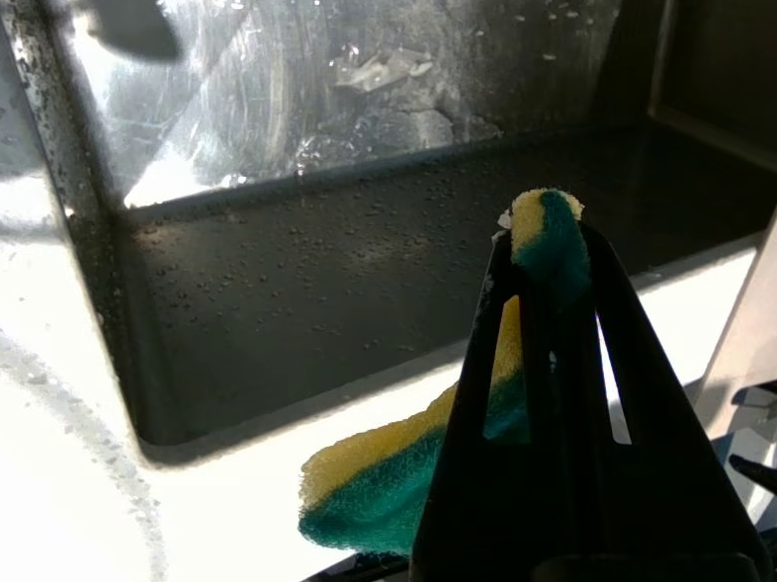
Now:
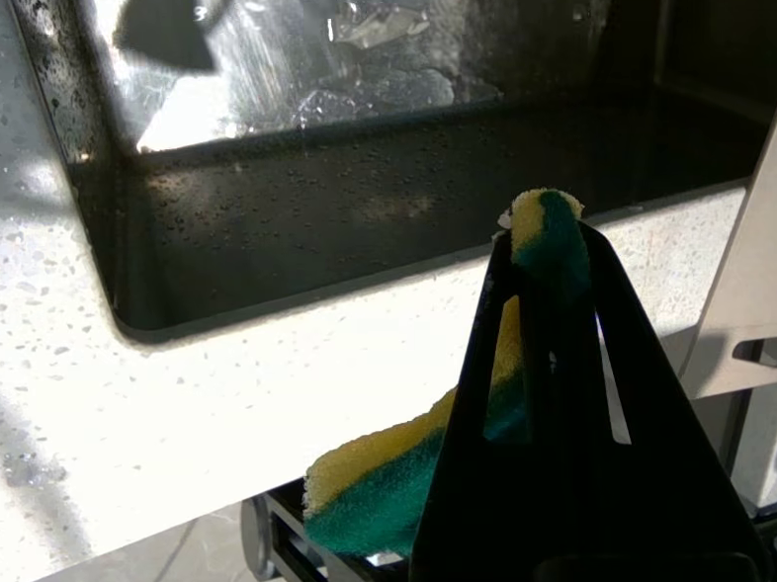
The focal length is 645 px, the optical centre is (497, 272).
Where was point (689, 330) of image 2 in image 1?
[695, 384]
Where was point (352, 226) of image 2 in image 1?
[368, 301]
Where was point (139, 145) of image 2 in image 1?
[127, 201]
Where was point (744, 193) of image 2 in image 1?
[756, 251]
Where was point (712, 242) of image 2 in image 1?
[722, 304]
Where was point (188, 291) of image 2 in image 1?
[205, 389]
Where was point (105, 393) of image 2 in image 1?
[126, 519]
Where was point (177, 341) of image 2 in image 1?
[203, 457]
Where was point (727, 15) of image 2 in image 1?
[726, 56]
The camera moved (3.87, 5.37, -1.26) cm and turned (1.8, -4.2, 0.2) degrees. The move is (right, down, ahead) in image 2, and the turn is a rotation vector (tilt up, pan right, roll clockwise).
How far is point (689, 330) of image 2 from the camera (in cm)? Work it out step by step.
Same point in image 1: (695, 384)
Lens distortion: small
Without the rotation = (695, 384) rotated by (-1.8, 4.2, -0.2) degrees = (750, 407)
Disparity in y = 407 - 330 = 77 px
Pixels from centre = 407 - 272 = 135 px
Depth = (focal length * move down - pixels from centre * move ahead) / disparity = (645 * 5.37 - 135 * (-1.26)) / 77 = (3463.65 - (-170.1)) / 77 = 3633.75 / 77 = 47.2 cm
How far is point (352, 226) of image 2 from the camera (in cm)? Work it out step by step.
Same point in image 1: (368, 301)
Lens distortion: small
Without the rotation = (368, 301) rotated by (-1.8, 4.2, -0.2) degrees = (416, 321)
Disparity in y = 321 - 226 = 95 px
Pixels from centre = 321 - 272 = 49 px
Depth = (focal length * move down - pixels from centre * move ahead) / disparity = (645 * 5.37 - 49 * (-1.26)) / 95 = (3463.65 - (-61.74)) / 95 = 3525.39 / 95 = 37.1 cm
